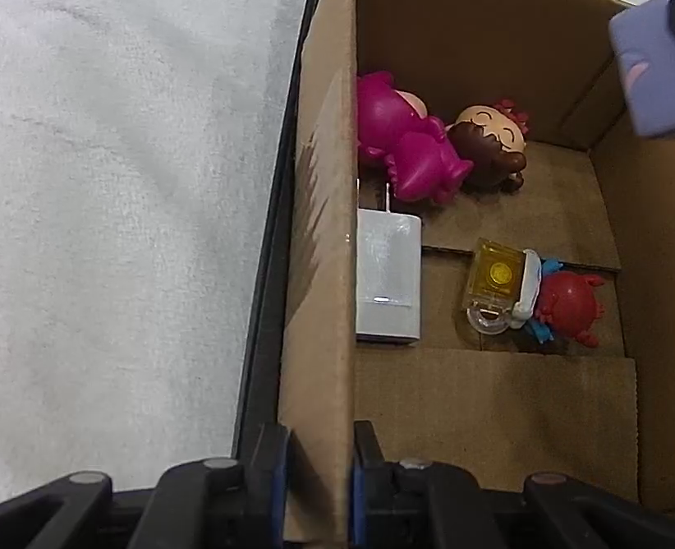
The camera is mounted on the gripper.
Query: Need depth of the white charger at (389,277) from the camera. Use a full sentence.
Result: The scene depth at the white charger at (389,277) is 20 cm.
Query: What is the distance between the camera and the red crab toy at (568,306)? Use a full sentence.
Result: Looking through the camera, the red crab toy at (568,306) is about 21 cm away.
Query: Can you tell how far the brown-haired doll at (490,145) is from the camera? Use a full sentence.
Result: Measured from the camera, the brown-haired doll at (490,145) is 22 cm away.
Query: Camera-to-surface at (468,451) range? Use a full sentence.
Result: The range from the camera to the surface at (468,451) is 20 cm.
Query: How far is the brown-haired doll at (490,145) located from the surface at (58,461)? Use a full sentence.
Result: Taking depth into account, the brown-haired doll at (490,145) and the surface at (58,461) are 19 cm apart.
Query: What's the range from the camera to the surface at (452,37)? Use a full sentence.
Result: The distance from the camera to the surface at (452,37) is 22 cm.
